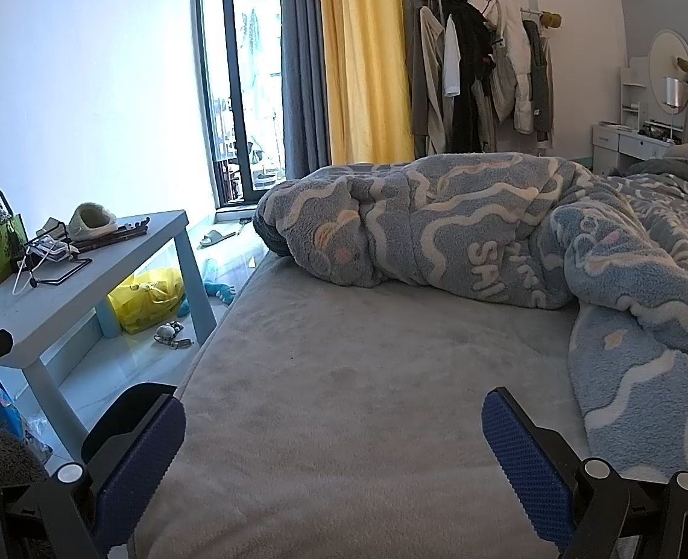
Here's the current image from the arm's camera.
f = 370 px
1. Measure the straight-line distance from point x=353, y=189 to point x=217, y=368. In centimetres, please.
Best guess: 33.8 cm.
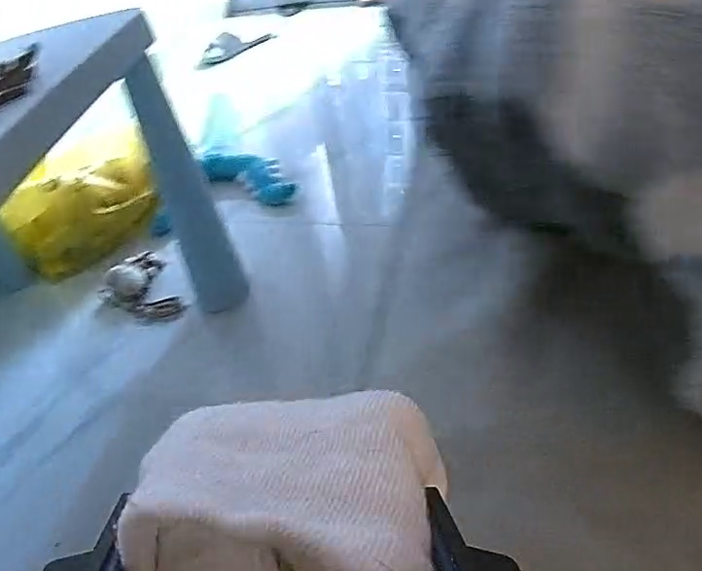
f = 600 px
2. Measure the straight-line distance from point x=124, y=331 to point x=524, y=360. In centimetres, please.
Best guess: 78.7 cm.
